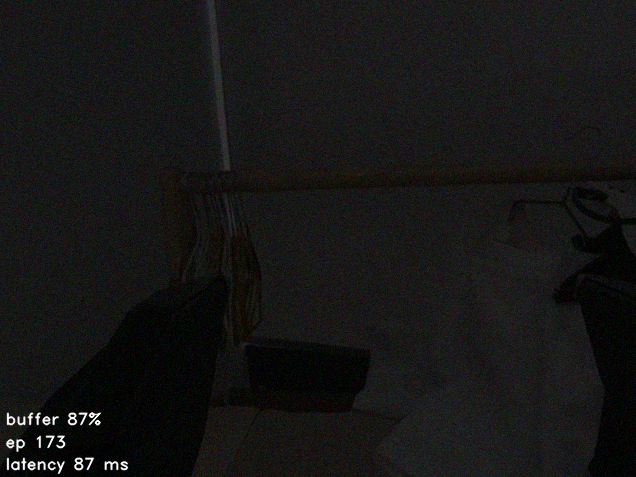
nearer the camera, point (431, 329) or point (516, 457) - Point (516, 457).
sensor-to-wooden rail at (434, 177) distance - 63 centimeters.
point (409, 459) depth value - 58 centimeters.
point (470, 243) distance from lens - 63 centimeters.
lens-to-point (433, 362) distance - 64 centimeters.
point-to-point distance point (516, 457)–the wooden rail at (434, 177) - 33 centimeters.
